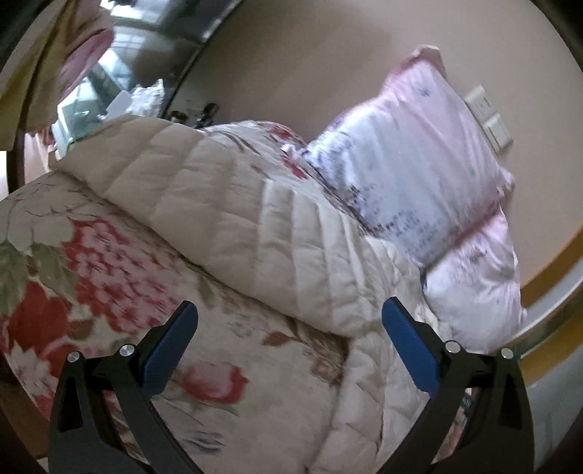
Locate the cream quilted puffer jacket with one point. <233, 215>
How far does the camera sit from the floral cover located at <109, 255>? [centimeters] 11.1
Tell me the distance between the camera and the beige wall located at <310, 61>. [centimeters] 45.2
